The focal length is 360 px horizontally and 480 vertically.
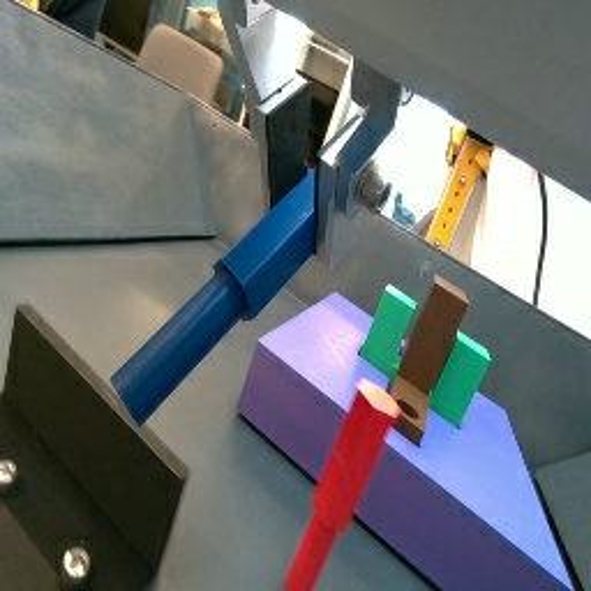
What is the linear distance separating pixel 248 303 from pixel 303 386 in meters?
0.152

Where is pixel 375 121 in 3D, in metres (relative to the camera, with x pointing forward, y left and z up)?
(0.113, -0.027, 0.041)

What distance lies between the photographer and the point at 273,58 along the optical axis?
0.125 metres

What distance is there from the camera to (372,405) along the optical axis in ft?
0.540

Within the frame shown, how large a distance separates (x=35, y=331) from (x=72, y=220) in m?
0.232

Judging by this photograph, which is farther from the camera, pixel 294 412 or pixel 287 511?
pixel 294 412

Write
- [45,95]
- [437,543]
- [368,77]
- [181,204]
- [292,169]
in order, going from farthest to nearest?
[181,204] > [45,95] > [437,543] > [292,169] > [368,77]

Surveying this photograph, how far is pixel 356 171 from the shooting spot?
0.118 m

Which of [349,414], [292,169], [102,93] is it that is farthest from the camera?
[102,93]

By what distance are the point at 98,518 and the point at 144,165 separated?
0.409 metres

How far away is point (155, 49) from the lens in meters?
1.795

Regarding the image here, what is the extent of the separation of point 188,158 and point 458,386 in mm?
487

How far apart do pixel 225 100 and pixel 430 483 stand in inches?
123.07

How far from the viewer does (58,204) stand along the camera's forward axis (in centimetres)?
37.2

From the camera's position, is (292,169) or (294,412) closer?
(292,169)

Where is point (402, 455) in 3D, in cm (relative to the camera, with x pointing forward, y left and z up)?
(24.4, -7.8, -8.2)

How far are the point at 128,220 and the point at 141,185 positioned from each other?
0.054m

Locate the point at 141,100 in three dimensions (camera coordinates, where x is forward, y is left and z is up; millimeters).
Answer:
(533, 219, 218)

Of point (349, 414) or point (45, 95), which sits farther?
point (45, 95)

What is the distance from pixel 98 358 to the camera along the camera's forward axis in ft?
0.885

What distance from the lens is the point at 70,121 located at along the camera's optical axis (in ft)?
1.346

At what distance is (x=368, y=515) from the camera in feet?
0.843

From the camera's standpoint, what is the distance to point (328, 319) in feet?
1.263
